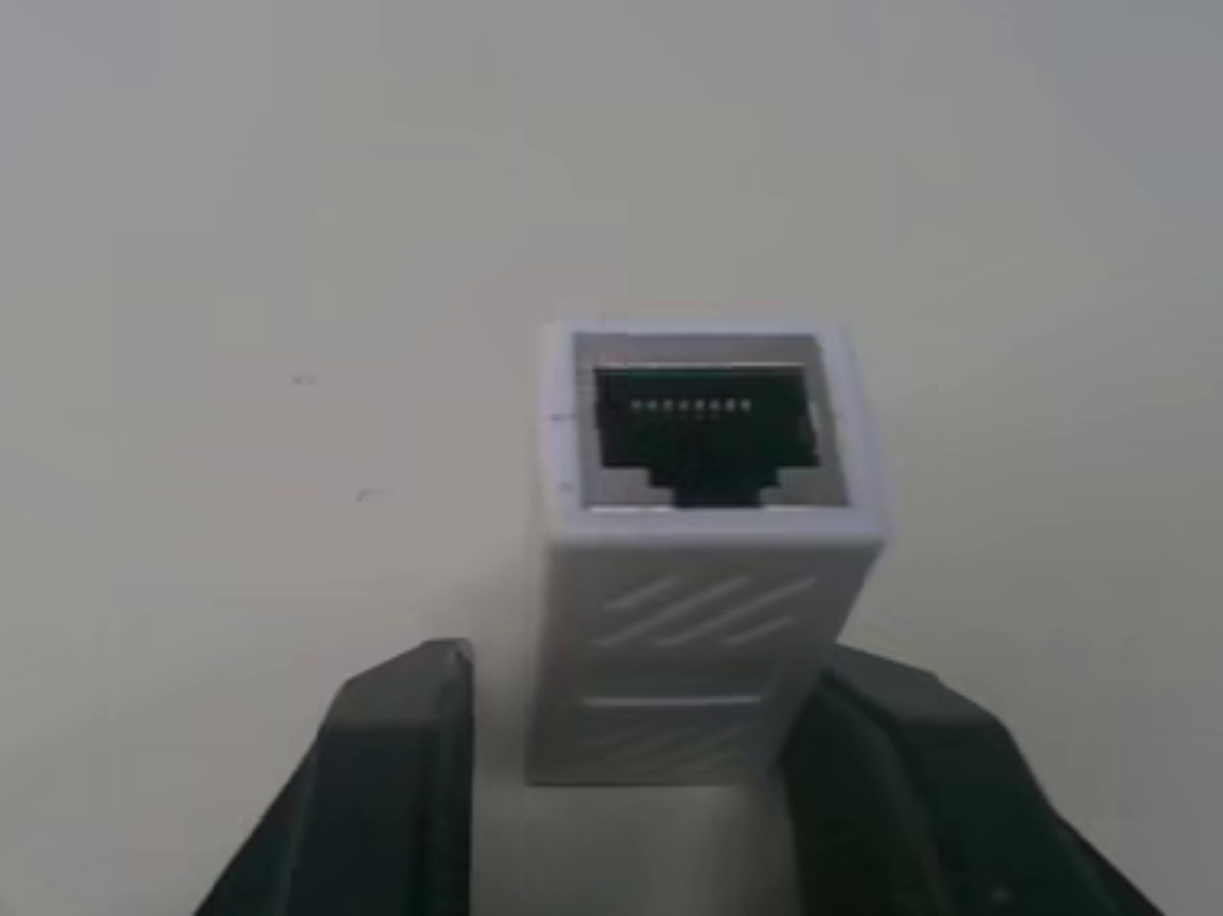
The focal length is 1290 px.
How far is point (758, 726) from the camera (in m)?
0.096
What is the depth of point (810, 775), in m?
0.092
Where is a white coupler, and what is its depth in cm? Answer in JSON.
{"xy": [703, 555], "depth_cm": 7.9}
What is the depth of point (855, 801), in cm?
8.1
